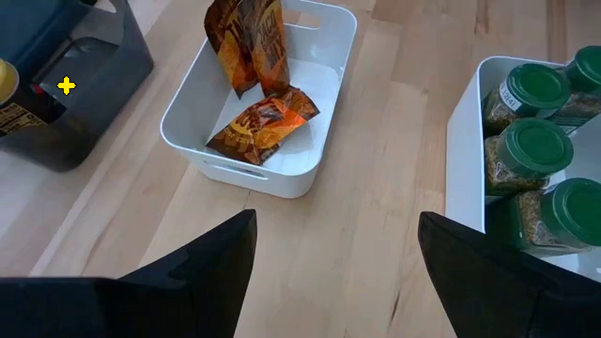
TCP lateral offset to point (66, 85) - Left 30 cm.
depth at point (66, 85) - 37 cm.
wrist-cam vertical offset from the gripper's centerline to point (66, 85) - Up 3 cm.
